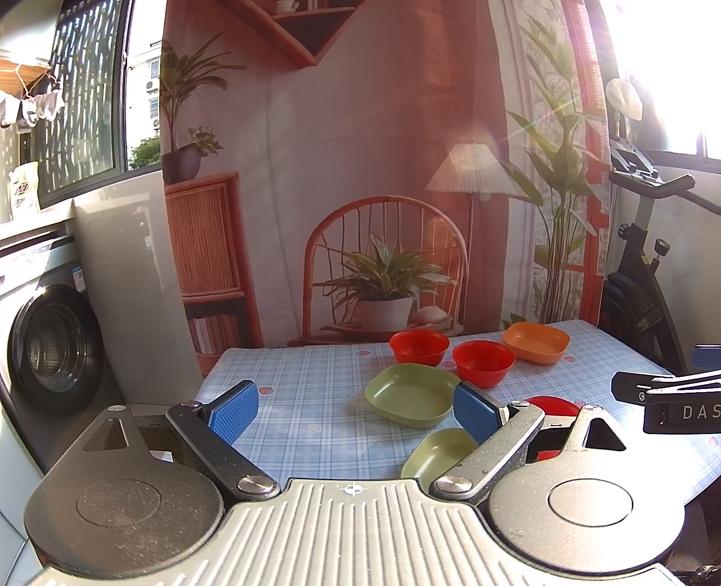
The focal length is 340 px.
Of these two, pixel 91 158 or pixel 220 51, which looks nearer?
pixel 220 51

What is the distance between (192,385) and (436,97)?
1.41 meters

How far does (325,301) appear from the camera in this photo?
845 mm

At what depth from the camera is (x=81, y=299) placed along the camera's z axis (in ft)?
3.42

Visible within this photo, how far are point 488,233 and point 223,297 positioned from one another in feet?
2.29

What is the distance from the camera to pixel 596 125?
0.69m

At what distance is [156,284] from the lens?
116.9 cm

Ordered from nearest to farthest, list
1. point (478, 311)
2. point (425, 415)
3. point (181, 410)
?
point (181, 410)
point (425, 415)
point (478, 311)

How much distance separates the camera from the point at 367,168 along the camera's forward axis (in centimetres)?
73.3

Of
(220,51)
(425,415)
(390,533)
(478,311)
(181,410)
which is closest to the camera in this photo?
(390,533)

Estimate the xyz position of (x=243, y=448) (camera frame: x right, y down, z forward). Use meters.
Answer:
(-0.166, 0.218, 0.458)

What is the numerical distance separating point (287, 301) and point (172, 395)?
3.103 ft

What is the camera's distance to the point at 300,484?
0.06 m

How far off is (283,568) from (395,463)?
0.43m

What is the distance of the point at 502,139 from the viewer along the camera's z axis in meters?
0.71

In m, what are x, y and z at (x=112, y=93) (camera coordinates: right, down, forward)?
(-1.060, -0.930, 0.971)

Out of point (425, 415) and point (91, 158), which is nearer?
point (425, 415)

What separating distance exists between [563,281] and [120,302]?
1640 millimetres

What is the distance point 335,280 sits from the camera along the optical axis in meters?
0.82

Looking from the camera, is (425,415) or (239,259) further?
(239,259)

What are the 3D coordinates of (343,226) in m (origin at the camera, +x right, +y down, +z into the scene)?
(-0.022, -0.184, 0.778)

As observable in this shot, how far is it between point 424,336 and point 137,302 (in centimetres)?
115.3

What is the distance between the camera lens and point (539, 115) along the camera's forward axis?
69.0cm
